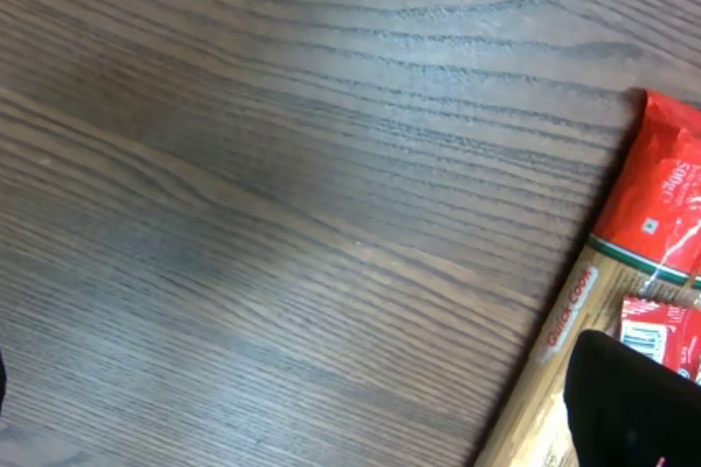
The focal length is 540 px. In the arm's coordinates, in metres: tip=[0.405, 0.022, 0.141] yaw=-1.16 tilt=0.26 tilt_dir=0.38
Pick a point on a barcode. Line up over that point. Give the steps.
Barcode: at (642, 334)
Where the gripper would land: (272, 184)
Offset right in the picture: about 0.150 m
Offset up in the picture: about -0.052 m
Picture right, in the arm's axes = (cos(yaw), sin(yaw)) = (cos(-1.16), sin(-1.16)) = (0.399, -0.917)
Picture up, in the arm's axes = (-sin(yaw), cos(yaw)) = (0.917, 0.399)
Move = offset right * picture right + offset up * picture up = 0.150 * (0.399, -0.917) + (-0.052) * (0.917, 0.399) = (0.012, -0.158) m
Target = tip + move = (0.405, 0.022) + (0.012, -0.158) = (0.417, -0.136) m
Distance to move = sqrt(0.012^2 + (-0.158)^2) = 0.158 m
Lined up already (within 0.02 m)? 0.158 >= 0.02, so no
